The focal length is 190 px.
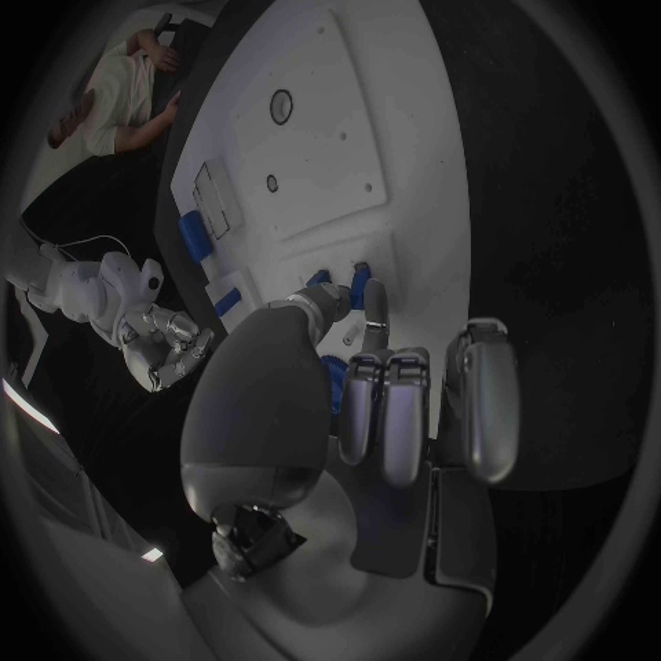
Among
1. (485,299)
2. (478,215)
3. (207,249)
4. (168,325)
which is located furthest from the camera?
(207,249)

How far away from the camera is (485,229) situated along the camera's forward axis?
0.087 m

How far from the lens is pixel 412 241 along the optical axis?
11.6 cm

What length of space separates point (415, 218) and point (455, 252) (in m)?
0.033

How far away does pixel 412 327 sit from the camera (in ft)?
0.493

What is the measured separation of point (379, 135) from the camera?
0.090m

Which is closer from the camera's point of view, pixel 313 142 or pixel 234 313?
pixel 313 142

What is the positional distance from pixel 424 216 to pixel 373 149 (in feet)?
0.154

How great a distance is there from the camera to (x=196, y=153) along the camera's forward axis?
0.160m

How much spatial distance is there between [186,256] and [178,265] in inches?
3.82

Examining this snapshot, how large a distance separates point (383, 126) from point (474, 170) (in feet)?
0.193

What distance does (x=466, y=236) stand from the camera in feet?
0.313

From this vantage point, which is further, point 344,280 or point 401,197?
point 344,280

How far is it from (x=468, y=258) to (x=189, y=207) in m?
0.361

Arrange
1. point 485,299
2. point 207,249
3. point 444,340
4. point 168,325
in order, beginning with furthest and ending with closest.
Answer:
point 207,249, point 168,325, point 444,340, point 485,299

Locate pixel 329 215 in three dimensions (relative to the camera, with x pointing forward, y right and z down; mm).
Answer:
(127, -3, -67)

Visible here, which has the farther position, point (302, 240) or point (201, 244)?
point (201, 244)

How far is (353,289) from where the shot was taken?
13.0cm

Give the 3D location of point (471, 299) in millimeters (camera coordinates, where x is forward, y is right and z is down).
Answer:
(114, 102, -18)

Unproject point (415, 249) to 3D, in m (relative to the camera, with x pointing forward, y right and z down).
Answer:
(0.118, 0.057, -0.045)

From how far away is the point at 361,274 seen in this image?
5.13 inches

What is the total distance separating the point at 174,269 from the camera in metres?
0.418

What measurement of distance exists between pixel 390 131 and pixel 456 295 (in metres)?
0.100
